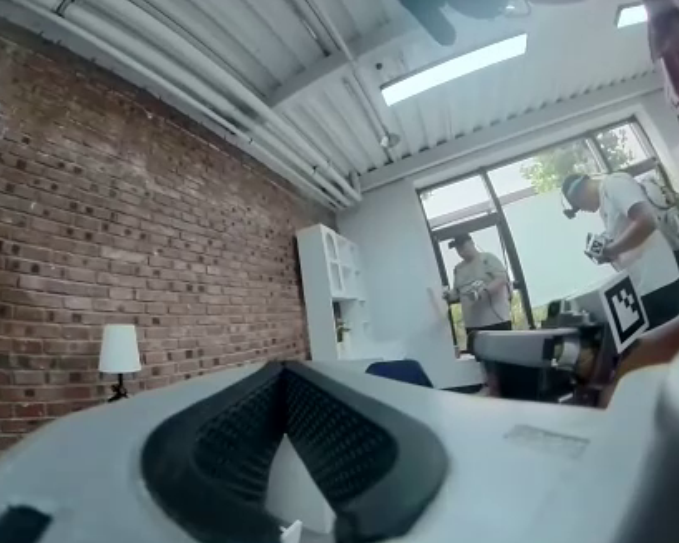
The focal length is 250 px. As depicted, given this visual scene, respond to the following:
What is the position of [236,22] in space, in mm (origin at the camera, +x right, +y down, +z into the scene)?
(-556, -1603, 1060)

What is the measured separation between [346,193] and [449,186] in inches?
54.17

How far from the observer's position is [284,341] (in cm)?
189.0

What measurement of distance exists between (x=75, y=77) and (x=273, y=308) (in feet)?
6.404

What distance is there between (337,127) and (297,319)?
1.923 m

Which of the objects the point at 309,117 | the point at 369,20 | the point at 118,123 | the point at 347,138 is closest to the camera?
the point at 118,123

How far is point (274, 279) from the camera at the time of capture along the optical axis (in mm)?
1922

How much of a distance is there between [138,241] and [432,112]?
2871mm

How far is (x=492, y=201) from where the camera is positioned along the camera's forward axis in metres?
2.965

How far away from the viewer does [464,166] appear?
2952 millimetres

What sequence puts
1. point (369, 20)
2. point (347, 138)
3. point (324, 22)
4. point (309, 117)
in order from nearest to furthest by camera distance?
point (324, 22) → point (369, 20) → point (309, 117) → point (347, 138)

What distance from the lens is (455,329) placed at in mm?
2870

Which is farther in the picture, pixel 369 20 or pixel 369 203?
pixel 369 203

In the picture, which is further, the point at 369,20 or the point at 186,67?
the point at 369,20

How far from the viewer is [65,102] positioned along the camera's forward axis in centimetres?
56.3

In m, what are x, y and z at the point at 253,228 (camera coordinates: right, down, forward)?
(-0.645, -0.326, 1.797)

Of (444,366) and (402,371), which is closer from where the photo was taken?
(402,371)

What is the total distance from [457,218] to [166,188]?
3.172 meters

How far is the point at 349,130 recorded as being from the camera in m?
2.426

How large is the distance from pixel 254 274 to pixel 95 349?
3.698ft

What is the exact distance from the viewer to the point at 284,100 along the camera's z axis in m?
1.631

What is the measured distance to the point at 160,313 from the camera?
99.6 centimetres

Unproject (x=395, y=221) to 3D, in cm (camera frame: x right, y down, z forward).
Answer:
(71.9, -61.2, 317.3)
